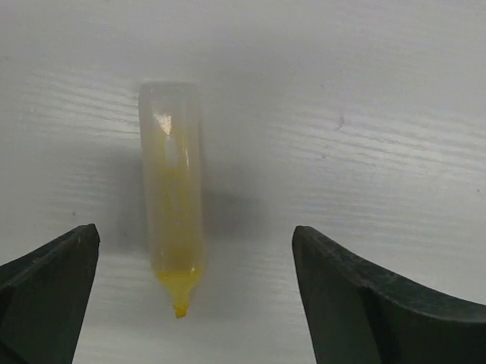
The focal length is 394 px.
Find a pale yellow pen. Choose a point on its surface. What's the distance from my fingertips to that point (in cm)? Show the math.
Where the fingertips would meet: pixel (195, 232), depth ≈ 14.9 cm
Pale yellow pen: pixel (172, 184), depth ≈ 16.0 cm
Ahead = object depth - fingertip depth = 16.0 - 14.9 = 1.1 cm
Right of the fingertips ≈ -0.9 cm
Down from the fingertips ≈ -1.8 cm
Total distance = √(ahead² + right² + down²) = √(1.1² + (-0.9)² + (-1.8)²) = 2.3 cm
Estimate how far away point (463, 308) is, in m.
0.068
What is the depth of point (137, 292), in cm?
17.8
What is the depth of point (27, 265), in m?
0.102
